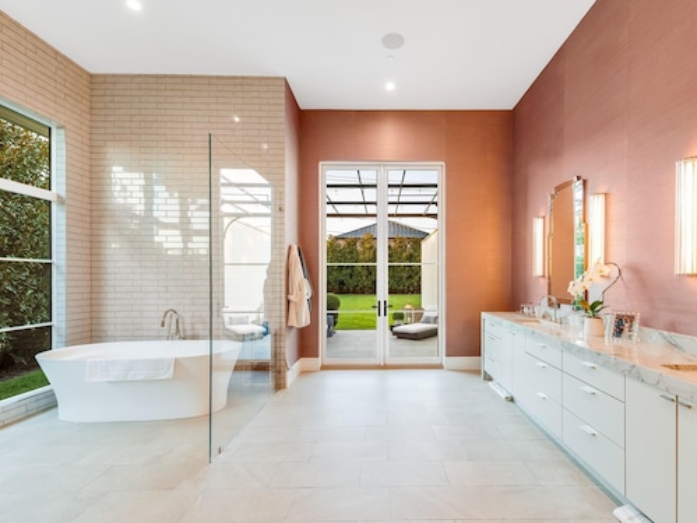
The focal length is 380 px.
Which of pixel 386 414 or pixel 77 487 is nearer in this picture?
pixel 77 487

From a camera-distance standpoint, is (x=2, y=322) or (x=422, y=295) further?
(x=422, y=295)

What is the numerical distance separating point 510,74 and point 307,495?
4.53m

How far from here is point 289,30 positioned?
12.0ft

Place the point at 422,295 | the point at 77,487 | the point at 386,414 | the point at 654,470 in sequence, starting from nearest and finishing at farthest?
the point at 654,470, the point at 77,487, the point at 386,414, the point at 422,295

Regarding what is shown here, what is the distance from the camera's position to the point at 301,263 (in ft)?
15.7

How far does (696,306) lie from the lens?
2.01 meters

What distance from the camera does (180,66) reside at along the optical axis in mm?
4433

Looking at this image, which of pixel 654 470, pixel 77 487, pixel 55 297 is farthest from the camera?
pixel 55 297

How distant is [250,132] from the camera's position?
4.51 meters

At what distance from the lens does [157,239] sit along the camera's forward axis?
4529 mm

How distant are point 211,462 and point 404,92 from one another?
4340mm

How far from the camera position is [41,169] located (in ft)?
13.8

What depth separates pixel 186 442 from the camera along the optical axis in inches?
120

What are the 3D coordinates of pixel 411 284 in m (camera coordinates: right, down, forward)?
(0.91, 0.33, 5.23)

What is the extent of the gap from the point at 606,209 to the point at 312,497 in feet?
10.00

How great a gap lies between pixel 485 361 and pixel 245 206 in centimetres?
324

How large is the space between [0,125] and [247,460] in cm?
374

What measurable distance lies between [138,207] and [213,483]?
334 centimetres

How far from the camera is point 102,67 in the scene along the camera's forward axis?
15.0ft

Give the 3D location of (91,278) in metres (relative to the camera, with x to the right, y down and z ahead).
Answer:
(-2.89, 0.21, 4.59)

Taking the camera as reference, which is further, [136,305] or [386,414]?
[136,305]

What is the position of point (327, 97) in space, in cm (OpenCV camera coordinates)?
(-24, -208, 493)
